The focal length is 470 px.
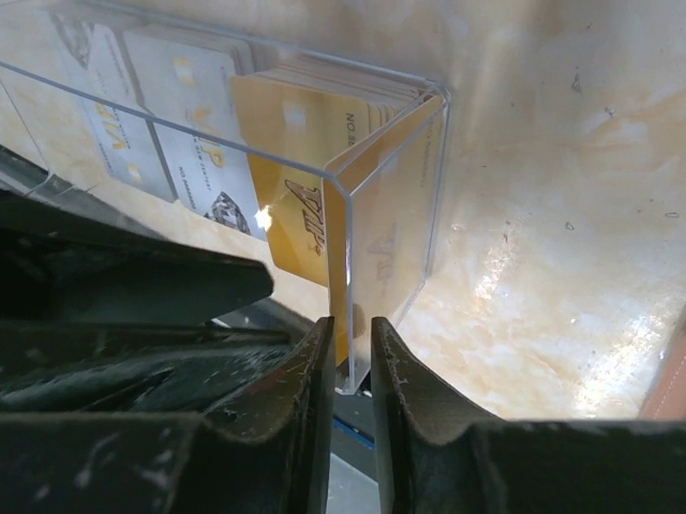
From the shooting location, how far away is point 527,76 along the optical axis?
4.99 inches

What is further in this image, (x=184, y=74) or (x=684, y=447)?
(x=184, y=74)

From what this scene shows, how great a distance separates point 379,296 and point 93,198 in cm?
28.0

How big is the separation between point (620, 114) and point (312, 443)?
0.113 metres

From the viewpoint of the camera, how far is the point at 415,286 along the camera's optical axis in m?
0.194

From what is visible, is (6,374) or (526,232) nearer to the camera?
(6,374)

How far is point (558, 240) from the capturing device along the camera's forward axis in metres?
0.152

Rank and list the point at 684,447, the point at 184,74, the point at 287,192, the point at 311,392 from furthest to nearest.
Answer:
the point at 184,74, the point at 287,192, the point at 311,392, the point at 684,447

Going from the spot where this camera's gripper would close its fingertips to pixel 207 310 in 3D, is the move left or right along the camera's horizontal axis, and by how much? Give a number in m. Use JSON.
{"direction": "left", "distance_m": 0.049}

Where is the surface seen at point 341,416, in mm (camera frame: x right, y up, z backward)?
(-1, -115, -334)

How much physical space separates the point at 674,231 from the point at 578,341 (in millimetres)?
60

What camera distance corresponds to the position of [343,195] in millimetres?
114

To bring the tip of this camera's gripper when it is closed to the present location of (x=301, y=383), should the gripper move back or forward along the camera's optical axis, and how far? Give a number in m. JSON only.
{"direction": "back", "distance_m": 0.059}

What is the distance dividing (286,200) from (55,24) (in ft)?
0.551

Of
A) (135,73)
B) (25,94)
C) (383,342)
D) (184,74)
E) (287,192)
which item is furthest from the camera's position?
(25,94)

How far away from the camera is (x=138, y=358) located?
0.110m

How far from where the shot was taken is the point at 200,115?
0.195m

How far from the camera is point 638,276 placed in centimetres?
14.4

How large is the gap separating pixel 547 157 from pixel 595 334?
2.89 inches

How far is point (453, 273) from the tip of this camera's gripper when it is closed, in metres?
0.060

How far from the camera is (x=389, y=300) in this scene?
0.574 ft

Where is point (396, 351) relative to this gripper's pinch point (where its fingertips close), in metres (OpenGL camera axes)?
(0.009, -0.001, 0.040)

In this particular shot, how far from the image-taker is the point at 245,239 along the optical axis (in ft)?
0.864

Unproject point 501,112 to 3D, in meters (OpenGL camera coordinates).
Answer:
(0.048, 0.044, -0.138)

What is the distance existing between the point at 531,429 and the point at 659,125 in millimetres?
117

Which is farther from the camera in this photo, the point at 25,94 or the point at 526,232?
the point at 25,94

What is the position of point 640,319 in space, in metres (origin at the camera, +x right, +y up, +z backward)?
(0.102, -0.021, -0.153)
